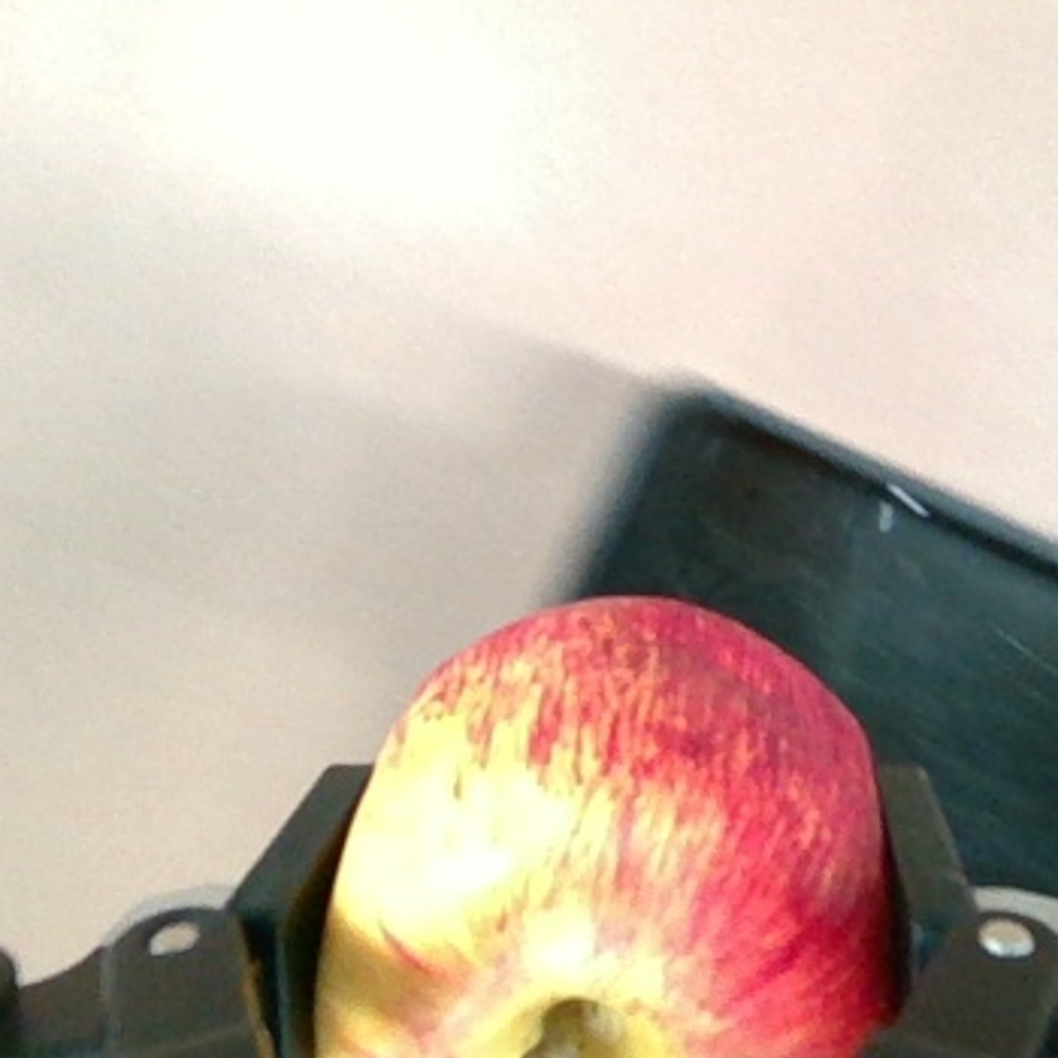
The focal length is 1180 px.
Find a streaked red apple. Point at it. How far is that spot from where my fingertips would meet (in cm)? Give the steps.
Where the fingertips would meet: at (622, 858), depth ≈ 16.4 cm
Streaked red apple: at (609, 908), depth ≈ 11.0 cm
Ahead = object depth - fingertip depth = 11.0 - 16.4 = -5.4 cm
Right of the fingertips ≈ 0.2 cm
Down from the fingertips ≈ -1.6 cm
Straight-line distance = √(ahead² + right² + down²) = √((-5.4)² + 0.2² + (-1.6)²) = 5.6 cm
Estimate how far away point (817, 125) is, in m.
0.345
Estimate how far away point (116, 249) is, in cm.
36.8
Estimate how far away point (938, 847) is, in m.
0.134
